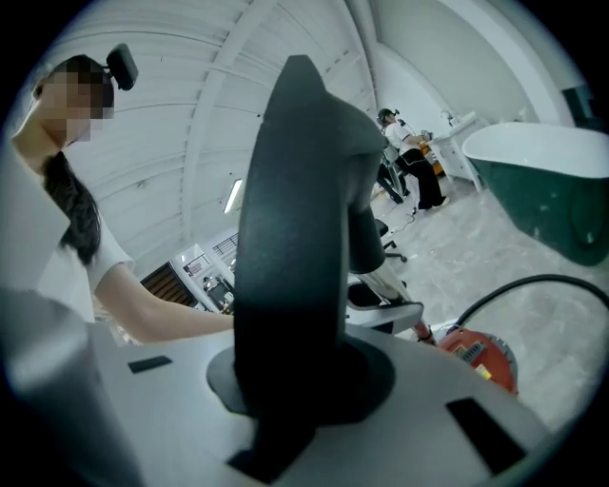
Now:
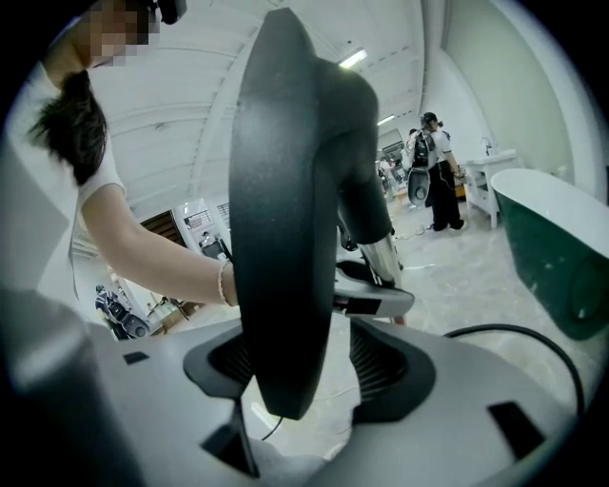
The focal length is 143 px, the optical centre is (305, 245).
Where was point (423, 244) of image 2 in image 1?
[419, 230]
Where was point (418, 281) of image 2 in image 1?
[425, 267]
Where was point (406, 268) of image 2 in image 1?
[411, 258]
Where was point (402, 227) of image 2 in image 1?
[394, 221]
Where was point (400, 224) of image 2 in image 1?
[391, 219]
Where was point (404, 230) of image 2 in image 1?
[397, 223]
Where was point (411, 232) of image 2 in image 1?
[403, 222]
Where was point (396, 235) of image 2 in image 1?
[390, 230]
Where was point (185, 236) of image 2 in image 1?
[187, 284]
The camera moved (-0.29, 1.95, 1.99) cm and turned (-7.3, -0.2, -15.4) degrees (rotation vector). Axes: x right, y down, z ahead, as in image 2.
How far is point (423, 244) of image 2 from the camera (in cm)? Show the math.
Same point in image 1: (419, 230)
Lens distortion: too large to triangulate
Estimated depth ≈ 144.7 cm
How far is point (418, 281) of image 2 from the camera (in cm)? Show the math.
Same point in image 1: (425, 267)
Lens distortion: too large to triangulate
Estimated depth ≈ 104.7 cm
